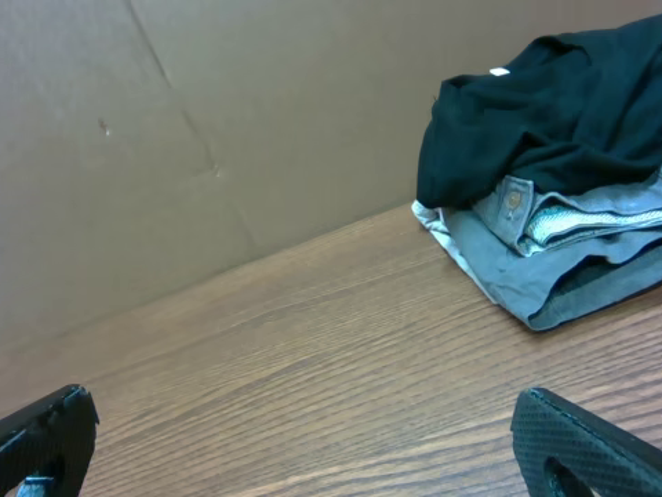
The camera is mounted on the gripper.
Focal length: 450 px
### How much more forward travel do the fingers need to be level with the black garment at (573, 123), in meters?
I'd say 0.302 meters.

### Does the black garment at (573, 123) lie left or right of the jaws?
Right for the black garment at (573, 123).

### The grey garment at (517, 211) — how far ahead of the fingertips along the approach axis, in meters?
0.258 meters forward.

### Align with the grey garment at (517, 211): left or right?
For the grey garment at (517, 211), it's right.

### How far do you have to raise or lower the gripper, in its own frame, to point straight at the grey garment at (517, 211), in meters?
It's 0.049 meters down.

